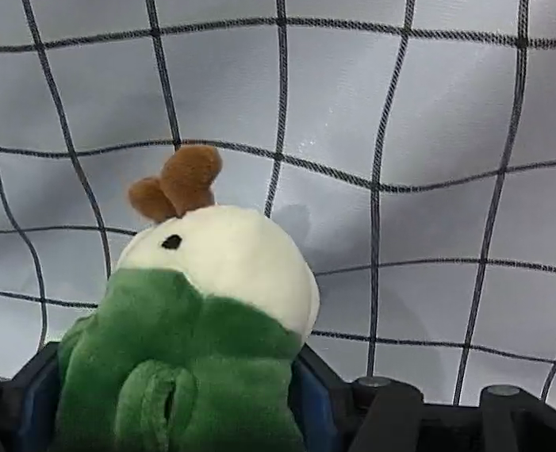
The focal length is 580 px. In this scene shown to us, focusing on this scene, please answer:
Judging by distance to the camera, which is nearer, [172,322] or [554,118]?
[172,322]

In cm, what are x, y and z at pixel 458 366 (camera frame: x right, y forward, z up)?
(7.0, 21.4, -5.3)

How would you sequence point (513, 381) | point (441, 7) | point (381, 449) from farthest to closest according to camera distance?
point (513, 381) > point (441, 7) > point (381, 449)

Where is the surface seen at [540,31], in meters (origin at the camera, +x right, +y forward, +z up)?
(0.061, 0.120, 0.043)

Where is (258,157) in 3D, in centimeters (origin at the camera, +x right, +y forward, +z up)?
(-0.6, 17.9, 2.1)

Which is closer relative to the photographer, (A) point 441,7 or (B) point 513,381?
(A) point 441,7

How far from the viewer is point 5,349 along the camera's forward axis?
244 millimetres

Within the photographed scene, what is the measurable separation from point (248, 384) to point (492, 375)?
0.14 meters

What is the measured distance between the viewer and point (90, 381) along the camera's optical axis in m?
0.10

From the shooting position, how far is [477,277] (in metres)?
0.18

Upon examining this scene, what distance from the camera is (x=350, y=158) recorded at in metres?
0.16

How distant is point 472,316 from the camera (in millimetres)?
195

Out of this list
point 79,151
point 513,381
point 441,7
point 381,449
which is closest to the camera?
point 381,449

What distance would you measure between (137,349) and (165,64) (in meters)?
0.09

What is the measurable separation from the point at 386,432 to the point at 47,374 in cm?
6.3

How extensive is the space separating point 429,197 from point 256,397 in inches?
3.22

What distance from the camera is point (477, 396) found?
0.711ft

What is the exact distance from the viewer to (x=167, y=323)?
111 millimetres

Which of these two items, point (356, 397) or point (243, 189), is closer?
point (356, 397)

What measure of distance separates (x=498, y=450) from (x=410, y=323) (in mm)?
133

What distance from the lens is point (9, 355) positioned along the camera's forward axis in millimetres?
243

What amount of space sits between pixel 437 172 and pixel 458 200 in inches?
0.48

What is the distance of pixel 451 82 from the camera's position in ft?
0.45
